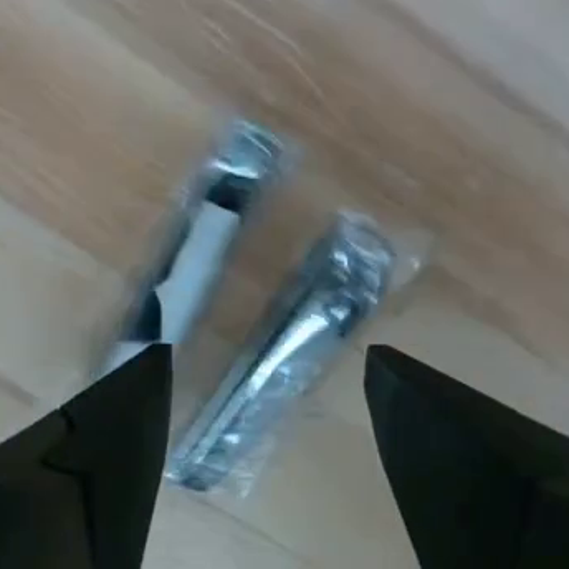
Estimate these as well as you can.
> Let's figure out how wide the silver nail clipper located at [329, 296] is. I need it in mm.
18 millimetres
